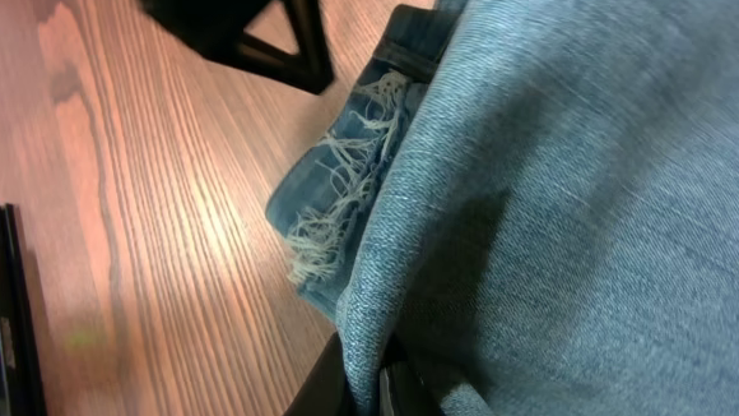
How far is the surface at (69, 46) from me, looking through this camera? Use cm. 41.3
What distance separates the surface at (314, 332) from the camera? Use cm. 25.9
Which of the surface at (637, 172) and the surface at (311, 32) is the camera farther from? surface at (311, 32)
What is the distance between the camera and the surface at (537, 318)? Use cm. 14.1
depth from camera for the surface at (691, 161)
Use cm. 14.9
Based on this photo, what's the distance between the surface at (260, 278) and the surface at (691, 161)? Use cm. 23.9
